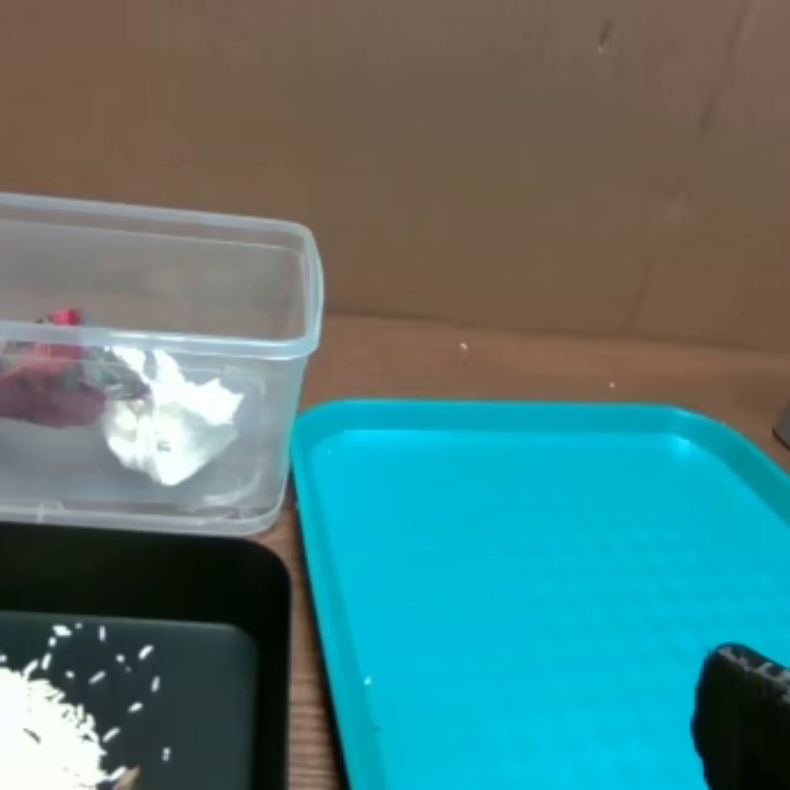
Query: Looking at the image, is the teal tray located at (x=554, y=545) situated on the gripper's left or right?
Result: Right.
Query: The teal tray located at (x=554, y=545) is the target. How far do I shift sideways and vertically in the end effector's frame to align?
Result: Right 10.9 cm / down 16.1 cm.
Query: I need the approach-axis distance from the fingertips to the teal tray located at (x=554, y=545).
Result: 24.6 cm.
